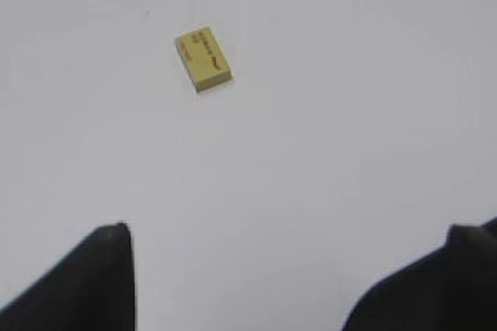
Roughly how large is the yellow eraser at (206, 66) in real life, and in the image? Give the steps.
Real size: about 3.3 cm
Opposite edges: (192, 33), (215, 85)
Size in pixels = sqrt((215 - 192)^2 + (85 - 33)^2) = 57 px
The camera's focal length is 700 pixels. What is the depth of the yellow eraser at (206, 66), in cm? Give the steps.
Depth = focal length * real size / size in pixels = 700 * 3.3 / 57 = 40.5 cm
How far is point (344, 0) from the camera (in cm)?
41.9
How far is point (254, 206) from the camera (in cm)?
35.3
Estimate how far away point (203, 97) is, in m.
0.384
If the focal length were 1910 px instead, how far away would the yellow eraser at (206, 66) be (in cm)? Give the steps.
Depth = focal length * real size / size in pixels = 1910 * 3.3 / 57 = 110.6 cm
